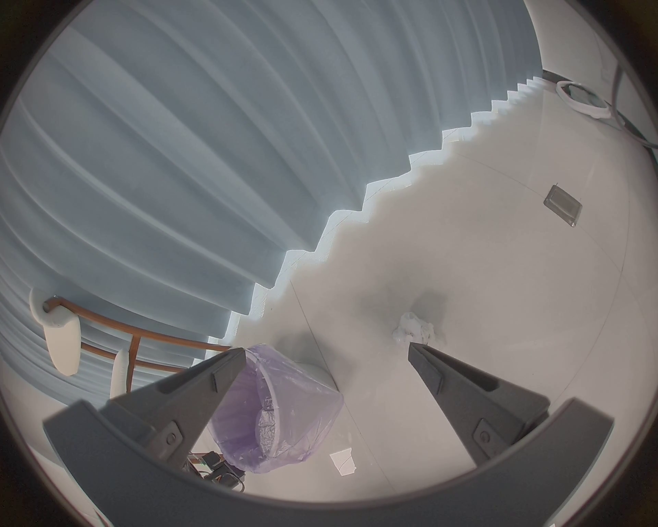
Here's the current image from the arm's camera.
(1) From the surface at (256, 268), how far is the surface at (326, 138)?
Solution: Just about 43.7 cm.
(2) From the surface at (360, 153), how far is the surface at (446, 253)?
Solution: Just about 38.6 cm.
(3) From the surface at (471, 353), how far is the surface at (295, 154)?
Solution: Just about 62.1 cm.
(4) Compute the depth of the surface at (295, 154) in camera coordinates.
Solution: That's 41.4 cm.
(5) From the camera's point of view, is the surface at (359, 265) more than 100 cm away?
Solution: no
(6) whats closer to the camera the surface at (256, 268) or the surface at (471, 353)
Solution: Looks like the surface at (471, 353).
